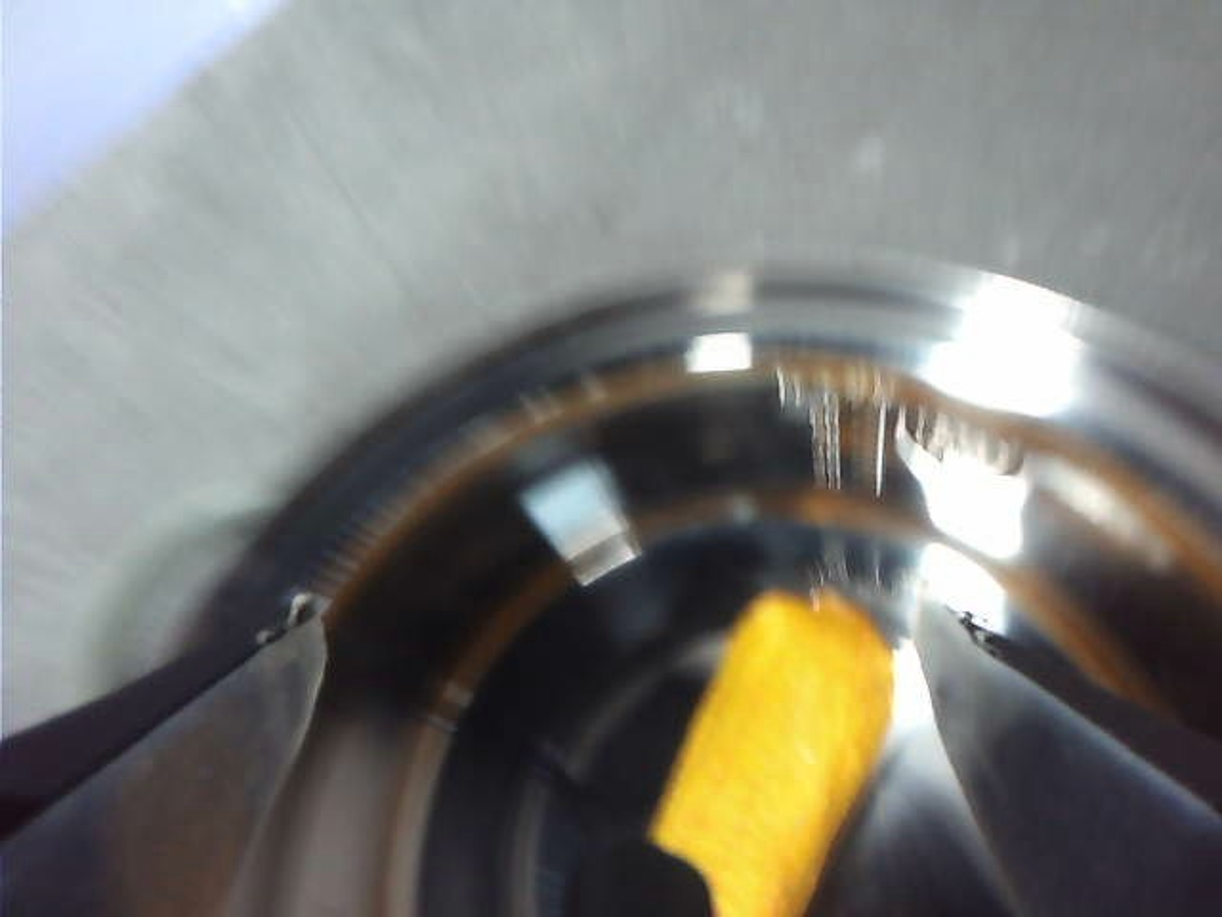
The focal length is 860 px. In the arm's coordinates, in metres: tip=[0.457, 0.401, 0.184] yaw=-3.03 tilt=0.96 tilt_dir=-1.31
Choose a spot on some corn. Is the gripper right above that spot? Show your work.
Corn: pixel (787, 730)
Where the gripper would land: (690, 751)
Offset right in the picture ≈ 0.022 m
Offset up in the picture ≈ 0.002 m
Picture right, in the arm's axes = (cos(yaw), sin(yaw)) = (cos(-3.03), sin(-3.03)) = (-0.994, -0.111)
Picture up, in the arm's axes = (-sin(yaw), cos(yaw)) = (0.111, -0.994)
Move = offset right × picture right + offset up × picture up = 0.022 × (-0.994, -0.111) + 0.002 × (0.111, -0.994) = (-0.022, -0.004) m
New position = tip + move = (0.457, 0.401) + (-0.022, -0.004) = (0.435, 0.397) m
Distance to move = √((-0.022)² + (-0.004)²) = 0.022 m
Lined up (within 0.02 m)? 0.022 ≥ 0.02, so no
